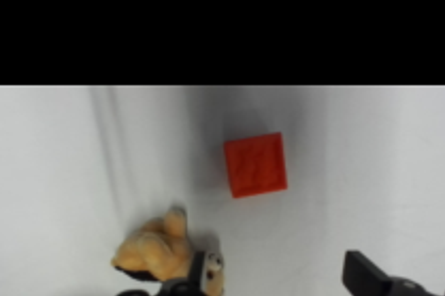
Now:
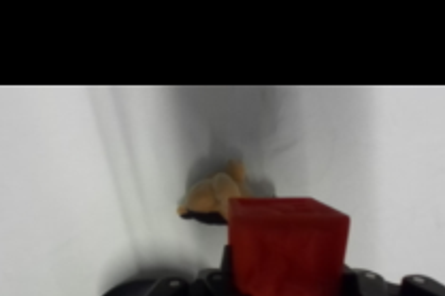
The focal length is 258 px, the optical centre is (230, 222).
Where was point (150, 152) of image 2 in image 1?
[85, 198]
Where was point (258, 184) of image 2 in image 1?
[202, 236]
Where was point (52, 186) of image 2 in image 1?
out of view
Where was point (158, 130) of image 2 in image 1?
[94, 177]
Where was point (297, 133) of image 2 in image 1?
hidden
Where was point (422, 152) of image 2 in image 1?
[375, 212]
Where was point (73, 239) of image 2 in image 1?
[1, 284]
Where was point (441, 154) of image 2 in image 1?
[395, 215]
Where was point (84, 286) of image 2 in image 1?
out of view
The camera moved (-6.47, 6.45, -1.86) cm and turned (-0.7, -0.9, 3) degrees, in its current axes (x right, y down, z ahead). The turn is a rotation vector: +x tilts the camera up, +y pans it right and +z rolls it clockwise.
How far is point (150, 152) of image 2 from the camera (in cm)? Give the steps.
Match in image 1: (85, 198)
Lens distortion: small
Without the rotation = (85, 198) rotated by (0.7, 0.9, -3) degrees = (89, 203)
Parallax in x = 89 - 150 = -61 px
Pixels from centre = 89 - 230 = -141 px
Depth = (focal length * move right - pixels from centre * move ahead) / parallax = (258 * (-6.47) - (-141) * (-1.86)) / (-61) = (-1669.26 - 262.26) / (-61) = -1931.52 / (-61) = 31.7 cm
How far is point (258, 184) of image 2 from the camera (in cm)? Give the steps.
Match in image 1: (202, 236)
Lens distortion: small
Without the rotation = (202, 236) rotated by (0.7, 0.9, -3) degrees = (207, 234)
Parallax in x = 207 - 258 = -51 px
Pixels from centre = 207 - 230 = -23 px
Depth = (focal length * move right - pixels from centre * move ahead) / parallax = (258 * (-6.47) - (-23) * (-1.86)) / (-51) = (-1669.26 - 42.78) / (-51) = -1712.04 / (-51) = 33.6 cm
